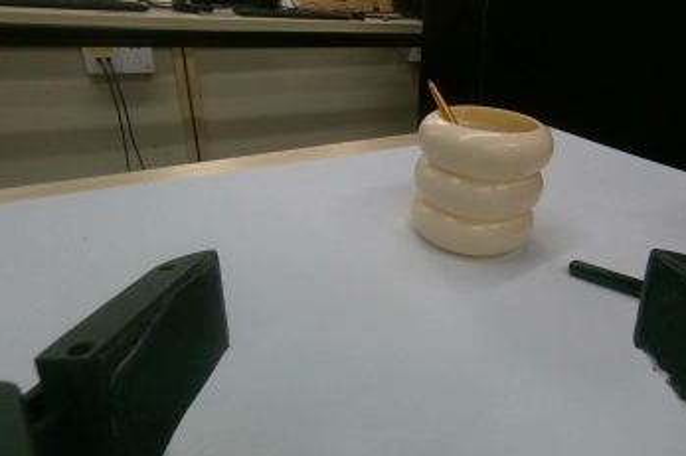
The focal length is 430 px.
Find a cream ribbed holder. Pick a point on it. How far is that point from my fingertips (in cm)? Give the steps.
Where the fingertips would meet: pixel (422, 266), depth ≈ 11.4 cm
Cream ribbed holder: pixel (485, 156), depth ≈ 29.4 cm
Ahead = object depth − fingertip depth = 29.4 − 11.4 = 18.0 cm
Right of the fingertips ≈ 5.9 cm
Down from the fingertips ≈ -6.3 cm
Straight-line distance = √(ahead² + right² + down²) = √(18.0² + 5.9² + (-6.3)²) = 20.0 cm
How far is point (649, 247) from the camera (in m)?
0.373
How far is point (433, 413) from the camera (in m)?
0.210
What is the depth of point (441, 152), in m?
0.308
